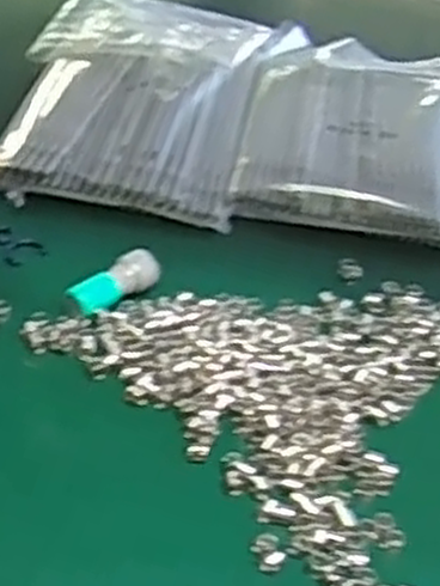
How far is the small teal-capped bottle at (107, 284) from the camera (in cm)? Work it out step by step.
Edge pixels: (78, 308), (156, 259)
Physical size ≈ 5.8 cm
Size in pixels = √((156 - 78)² + (308 - 259)²) = 92 px
Focal length ≈ 950 px
Depth = focal length × physical size / size in pixels = 950 × 5.8 / 92 = 59.9 cm
